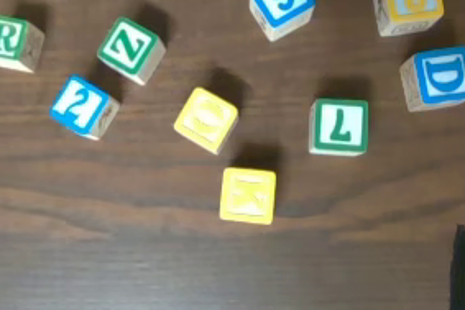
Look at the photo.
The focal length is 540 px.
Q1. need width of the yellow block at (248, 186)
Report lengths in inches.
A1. ~1.2 inches

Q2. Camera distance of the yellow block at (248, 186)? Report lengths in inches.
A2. ~12.2 inches

